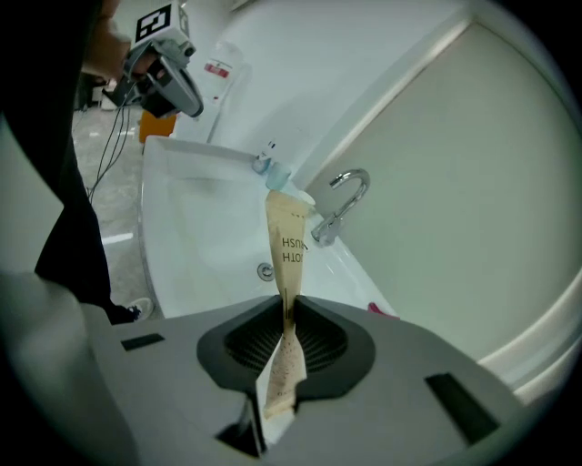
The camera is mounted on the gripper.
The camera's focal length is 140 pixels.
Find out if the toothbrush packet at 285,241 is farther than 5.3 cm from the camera Yes
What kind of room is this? A bathroom or washroom
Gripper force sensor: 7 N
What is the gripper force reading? The gripper force reading is 7 N.
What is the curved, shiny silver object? A faucet
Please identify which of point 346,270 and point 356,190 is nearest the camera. Point 346,270 is closer.
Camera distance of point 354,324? Roughly 6.3 cm.
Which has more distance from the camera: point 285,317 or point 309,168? Point 309,168 is farther.
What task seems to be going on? The gripper is holding a paper packet over a sink, apparently to move or place it.
